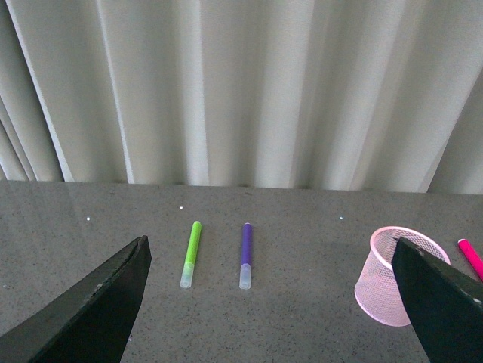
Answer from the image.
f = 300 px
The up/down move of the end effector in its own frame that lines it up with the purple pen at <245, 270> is 26cm down.
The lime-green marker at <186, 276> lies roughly 36cm from the fingertips.
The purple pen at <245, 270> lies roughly 36cm from the fingertips.
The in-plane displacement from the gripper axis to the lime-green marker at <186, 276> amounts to 9cm left and 26cm down.
